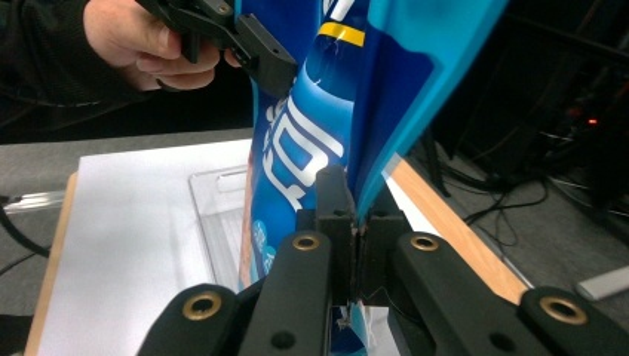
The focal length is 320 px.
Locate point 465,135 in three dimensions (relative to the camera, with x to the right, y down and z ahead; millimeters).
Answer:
(757, -210, 1611)

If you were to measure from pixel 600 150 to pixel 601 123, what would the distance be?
6.71 inches

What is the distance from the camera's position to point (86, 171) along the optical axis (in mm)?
507

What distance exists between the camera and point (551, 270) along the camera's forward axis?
4.266ft

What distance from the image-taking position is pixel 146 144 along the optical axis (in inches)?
61.29

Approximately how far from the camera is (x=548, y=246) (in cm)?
140.0

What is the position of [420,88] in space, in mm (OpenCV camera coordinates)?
(23, -19, 69)

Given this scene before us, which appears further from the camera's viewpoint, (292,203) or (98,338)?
(98,338)

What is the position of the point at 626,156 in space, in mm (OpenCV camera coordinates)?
(1412, -95, 1448)

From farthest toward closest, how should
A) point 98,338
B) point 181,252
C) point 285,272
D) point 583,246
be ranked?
1. point 583,246
2. point 181,252
3. point 98,338
4. point 285,272

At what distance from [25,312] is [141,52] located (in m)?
1.15

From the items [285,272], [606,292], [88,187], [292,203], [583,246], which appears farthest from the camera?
[583,246]

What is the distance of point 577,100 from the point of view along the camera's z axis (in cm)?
140.1

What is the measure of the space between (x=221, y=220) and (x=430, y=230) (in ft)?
1.04

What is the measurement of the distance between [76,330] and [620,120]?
79.96 inches

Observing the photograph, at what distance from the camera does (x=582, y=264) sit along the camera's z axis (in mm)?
1343

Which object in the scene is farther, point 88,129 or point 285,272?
point 88,129

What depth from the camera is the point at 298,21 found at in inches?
5.78

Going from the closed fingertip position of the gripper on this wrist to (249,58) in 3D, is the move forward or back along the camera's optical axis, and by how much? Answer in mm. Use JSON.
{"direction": "forward", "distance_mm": 42}

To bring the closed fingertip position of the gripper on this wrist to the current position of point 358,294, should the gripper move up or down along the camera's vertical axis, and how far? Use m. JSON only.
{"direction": "down", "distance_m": 0.025}

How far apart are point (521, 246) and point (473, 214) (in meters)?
0.23

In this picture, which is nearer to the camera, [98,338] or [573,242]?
[98,338]

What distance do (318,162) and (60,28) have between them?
9.01 inches

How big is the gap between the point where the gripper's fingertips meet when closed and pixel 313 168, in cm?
1.8

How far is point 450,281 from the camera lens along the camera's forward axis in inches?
2.40

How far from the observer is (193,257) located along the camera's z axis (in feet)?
1.35

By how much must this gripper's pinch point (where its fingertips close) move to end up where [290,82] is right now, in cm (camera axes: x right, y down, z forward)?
(-2.0, -5.2, 4.0)
